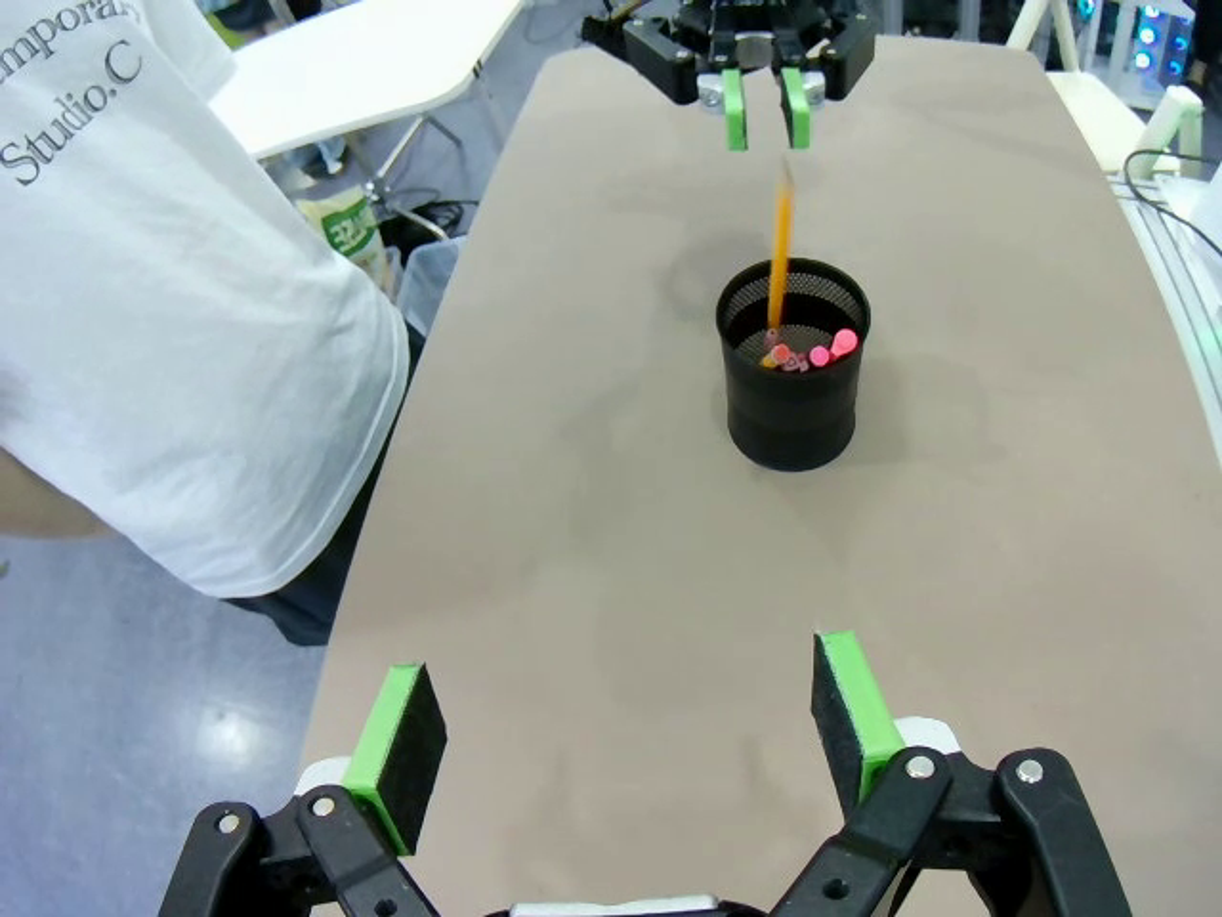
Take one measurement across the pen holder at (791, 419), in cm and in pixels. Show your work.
Actual span ≈ 12.5 cm
Edges: (793, 258), (793, 469)
Span in pixels = 469 - 258 = 211 px
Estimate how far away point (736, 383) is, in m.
0.373
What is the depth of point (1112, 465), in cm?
36.8
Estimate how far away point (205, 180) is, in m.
0.429
